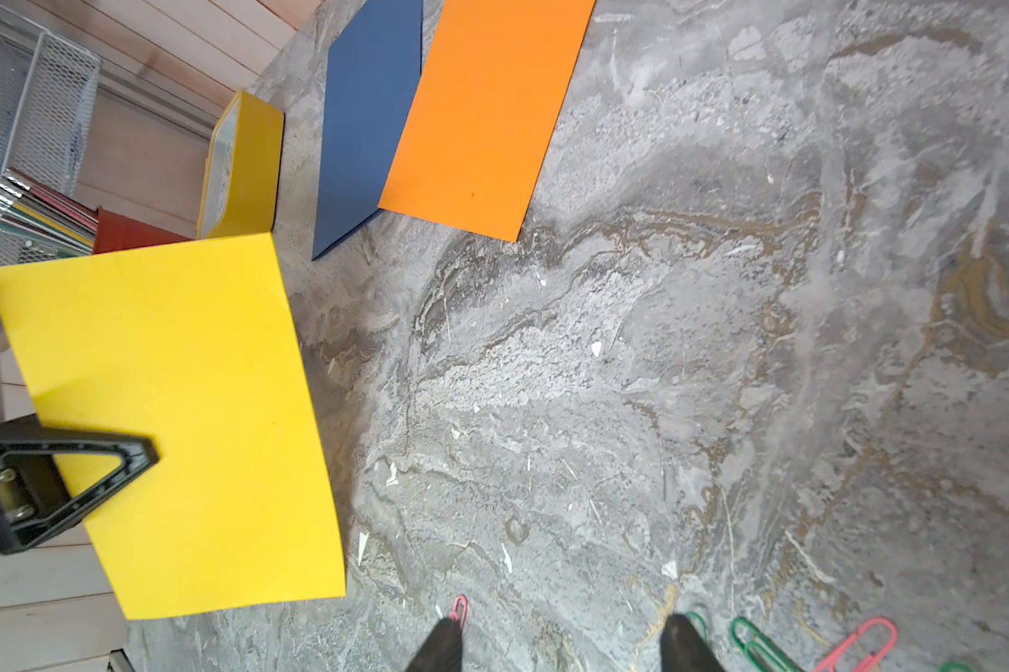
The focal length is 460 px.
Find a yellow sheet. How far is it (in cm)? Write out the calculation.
Location: (153, 340)
Edges: (128, 251), (210, 610)
Span in pixels = √((210 - 128)² + (610 - 251)²) = 368 px
True span ≈ 21.0 cm
Depth = focal length × true span / span in pixels = 460 × 21.0 / 368 = 26.2 cm
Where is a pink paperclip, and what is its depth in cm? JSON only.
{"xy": [869, 662], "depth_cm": 12.6}
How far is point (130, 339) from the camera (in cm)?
24.5
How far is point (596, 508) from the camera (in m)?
0.19
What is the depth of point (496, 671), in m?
0.21
